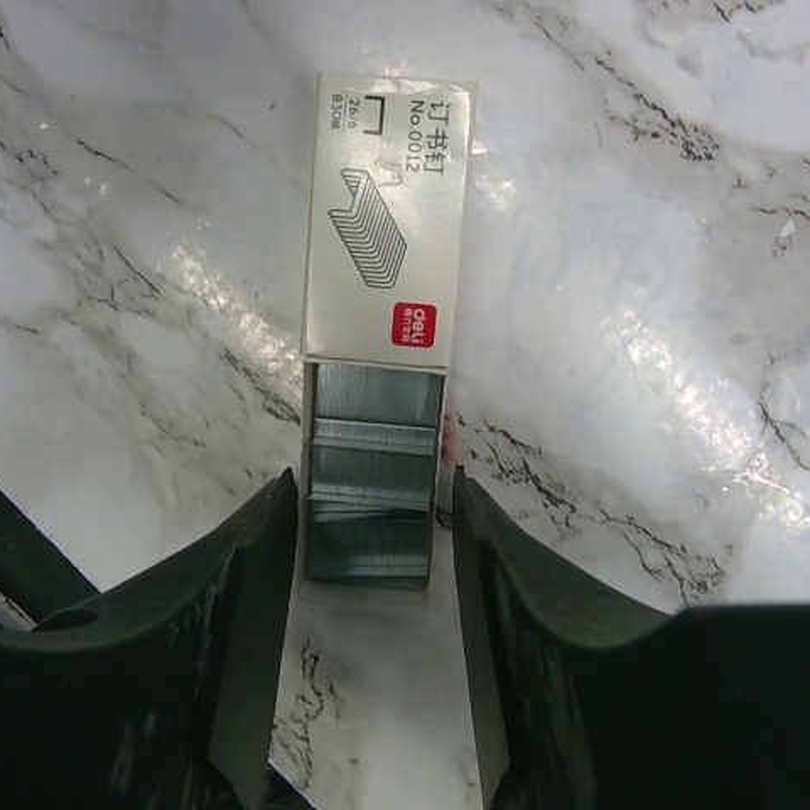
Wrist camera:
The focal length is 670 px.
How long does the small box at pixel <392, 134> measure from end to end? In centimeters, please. 10.2 centimeters.
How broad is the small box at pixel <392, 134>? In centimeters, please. 2.9 centimeters.
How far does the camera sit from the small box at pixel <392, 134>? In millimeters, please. 126 millimeters.
